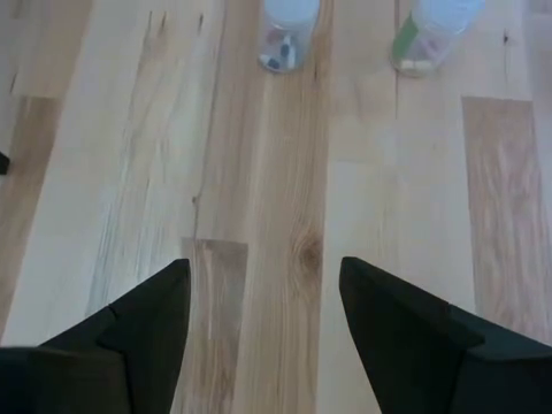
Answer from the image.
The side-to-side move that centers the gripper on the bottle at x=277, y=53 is 2.0 centimeters right.
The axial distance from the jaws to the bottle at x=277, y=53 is 16.7 centimeters.
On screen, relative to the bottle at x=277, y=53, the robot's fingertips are lower.
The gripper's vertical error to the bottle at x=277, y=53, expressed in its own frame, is 6.9 centimeters up.
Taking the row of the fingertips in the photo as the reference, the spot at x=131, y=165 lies above it.
